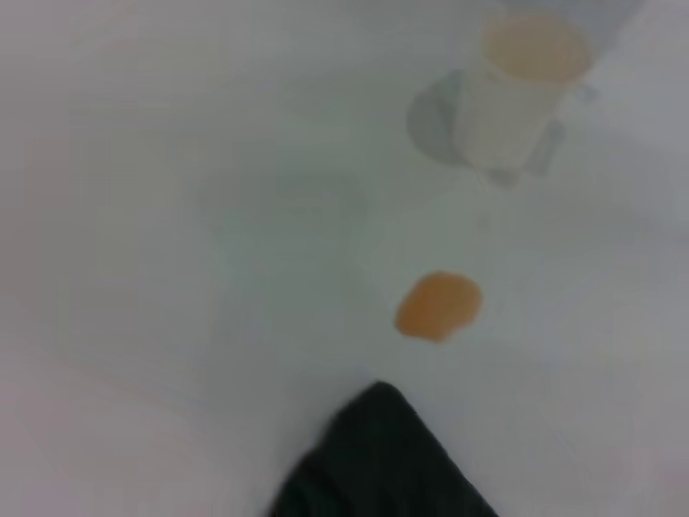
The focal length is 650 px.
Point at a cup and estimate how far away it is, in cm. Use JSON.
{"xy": [517, 91], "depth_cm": 36.3}
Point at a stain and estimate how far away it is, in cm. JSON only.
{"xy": [436, 305], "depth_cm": 36.6}
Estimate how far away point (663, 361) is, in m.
0.368
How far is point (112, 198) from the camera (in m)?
0.375
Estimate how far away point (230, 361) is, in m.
0.328
